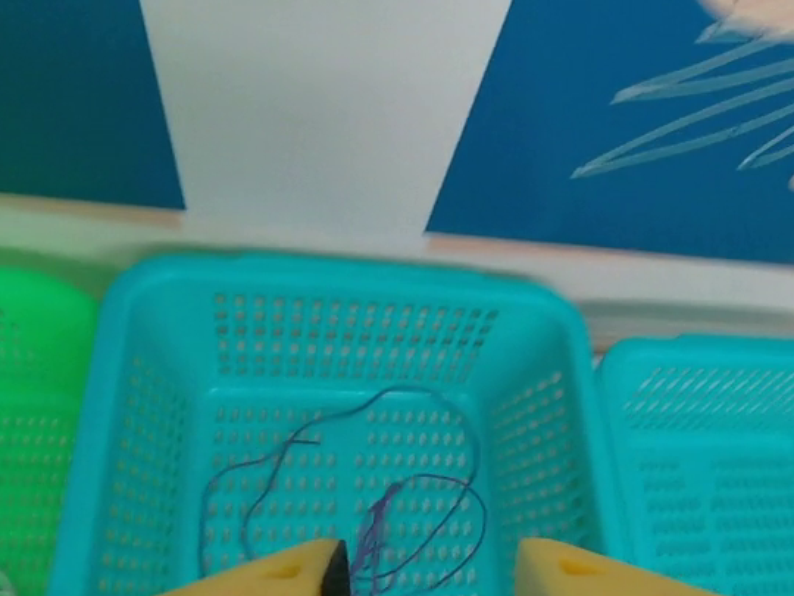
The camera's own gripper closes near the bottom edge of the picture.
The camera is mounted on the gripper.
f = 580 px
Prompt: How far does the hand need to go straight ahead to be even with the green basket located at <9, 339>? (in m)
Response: 0.215 metres.

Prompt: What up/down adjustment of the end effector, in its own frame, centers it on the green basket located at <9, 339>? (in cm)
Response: 5.7 centimetres down.

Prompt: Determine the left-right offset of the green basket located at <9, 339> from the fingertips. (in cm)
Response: 22.9 centimetres left.

